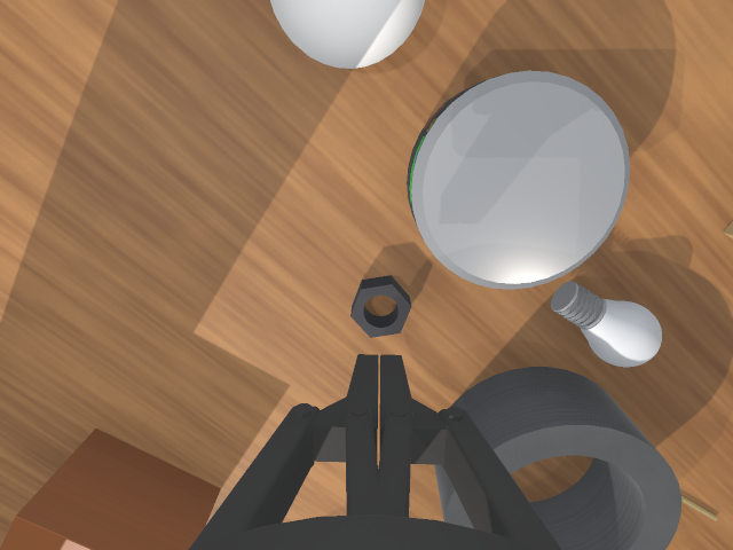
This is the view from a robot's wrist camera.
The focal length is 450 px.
which way to nudge the arm for the roll of tape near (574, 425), left or right The answer is right.
What's the range from the camera to the can? Around 17.1cm.
Please say if the block near (113, 503) is on the left or right of the tool. Looks like left.
